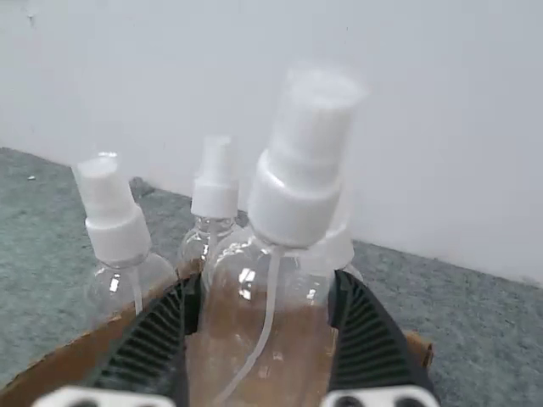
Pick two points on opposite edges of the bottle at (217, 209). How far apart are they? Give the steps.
Actual size ≈ 2.3 cm
Endpoints: (191, 204), (236, 214)
Apparent size = √((236 - 191)² + (214 - 204)²) = 46 px
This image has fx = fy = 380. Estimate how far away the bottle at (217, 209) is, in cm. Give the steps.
Distance from the camera = focal length · actual size / apparent size = 380 · 2.3 / 46 = 19.0 cm
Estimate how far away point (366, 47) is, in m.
0.306
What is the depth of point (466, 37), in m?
0.274
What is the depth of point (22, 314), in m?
0.280
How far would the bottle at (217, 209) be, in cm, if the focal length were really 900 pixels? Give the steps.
Distance from the camera = focal length · actual size / apparent size = 900 · 2.3 / 46 = 45.0 cm
